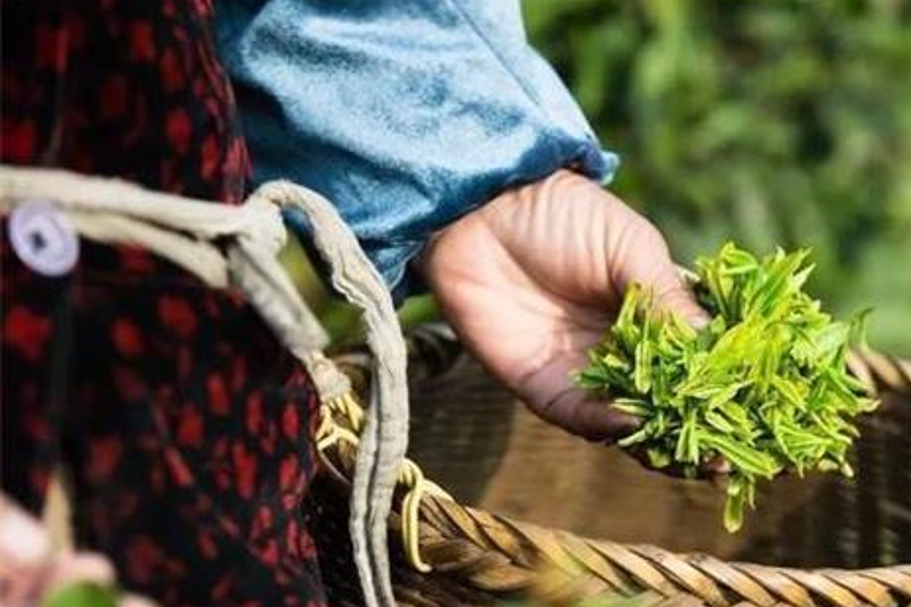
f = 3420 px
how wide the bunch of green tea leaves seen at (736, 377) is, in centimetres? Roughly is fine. Roughly 11 cm.
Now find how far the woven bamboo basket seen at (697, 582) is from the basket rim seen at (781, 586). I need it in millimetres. 31 mm
